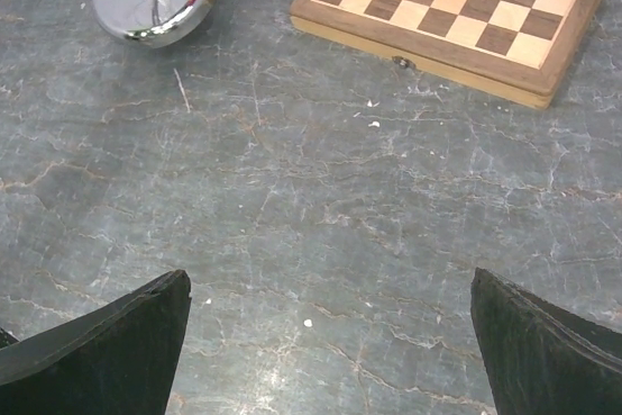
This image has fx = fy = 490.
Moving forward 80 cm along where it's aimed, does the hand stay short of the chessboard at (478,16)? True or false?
False.
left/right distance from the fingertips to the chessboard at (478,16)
Right: 14.3 cm.
